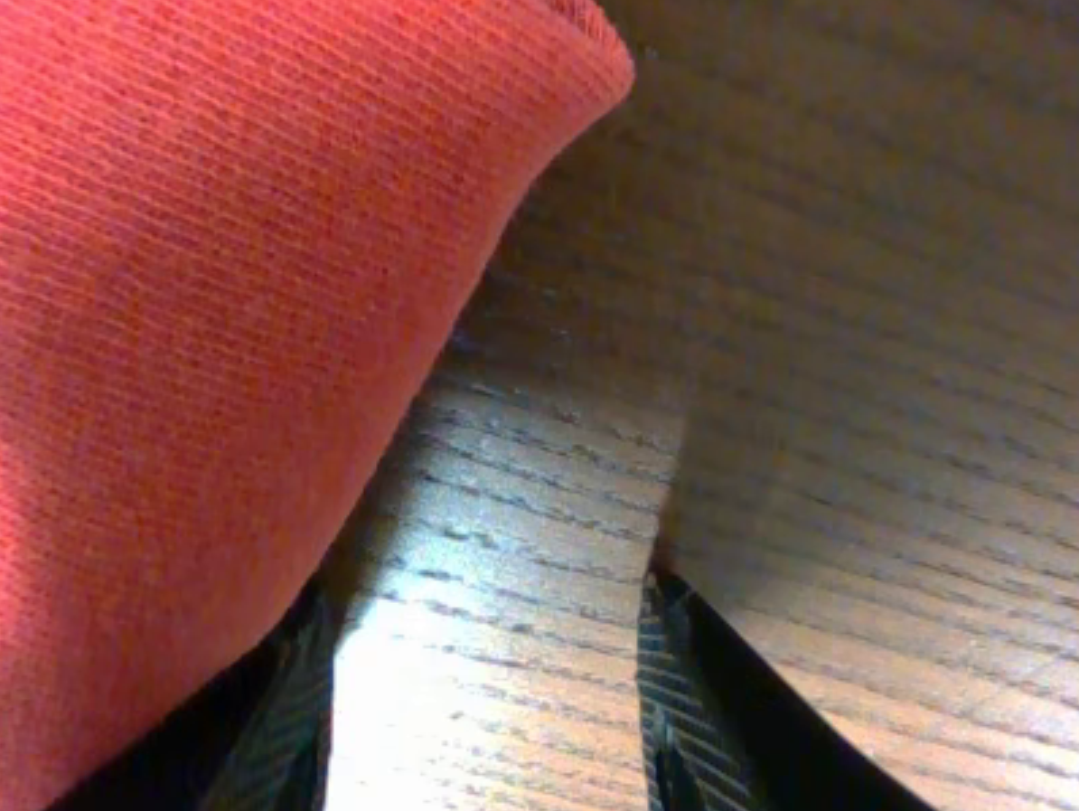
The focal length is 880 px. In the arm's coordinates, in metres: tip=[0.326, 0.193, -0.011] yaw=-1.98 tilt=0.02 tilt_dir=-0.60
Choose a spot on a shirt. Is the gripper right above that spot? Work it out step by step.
Shirt: pixel (25, 250)
Spot straight below the gripper: (475, 632)
Gap right in the picture ≈ -0.033 m
Gap up in the picture ≈ 0.049 m
Picture right, in the arm's axes = (cos(yaw), sin(yaw)) = (cos(-1.98), sin(-1.98)) = (-0.398, -0.917)
Picture up, in the arm's axes = (-sin(yaw), cos(yaw)) = (0.917, -0.398)
Move = gap right × picture right + gap up × picture up = -0.033 × (-0.398, -0.917) + 0.049 × (0.917, -0.398) = (0.058, 0.011) m
Target = tip + move = (0.326, 0.193) + (0.058, 0.011) = (0.384, 0.204) m
Length of the move = √(0.058² + 0.011²) = 0.059 m
Lined up (within 0.02 m)? 0.059 ≥ 0.02, so no
